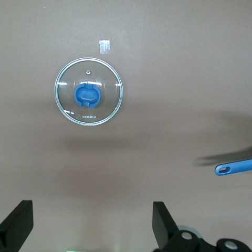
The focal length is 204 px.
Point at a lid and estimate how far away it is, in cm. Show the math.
Pixel: (88, 99)
Opposite edges: (55, 91), (122, 91)
Span in the image = 122 - 55 = 67 px
Real span ≈ 16.9 cm
Depth = focal length · real span / span in the image = 204 · 16.9 / 67 = 51.5 cm
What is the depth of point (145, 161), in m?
0.582
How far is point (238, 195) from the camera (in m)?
0.628
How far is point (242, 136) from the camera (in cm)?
56.7
